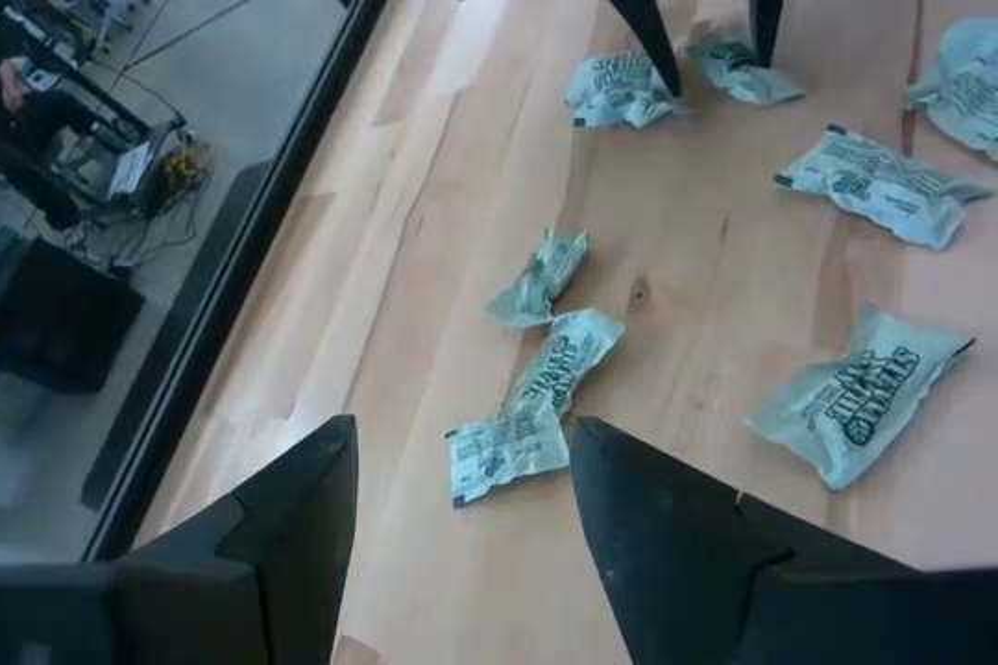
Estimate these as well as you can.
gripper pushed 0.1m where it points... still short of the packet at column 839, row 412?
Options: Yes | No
No
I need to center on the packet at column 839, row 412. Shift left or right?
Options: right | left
right
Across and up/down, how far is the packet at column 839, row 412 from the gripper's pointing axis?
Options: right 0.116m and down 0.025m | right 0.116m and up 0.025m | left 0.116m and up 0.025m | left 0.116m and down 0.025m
right 0.116m and down 0.025m
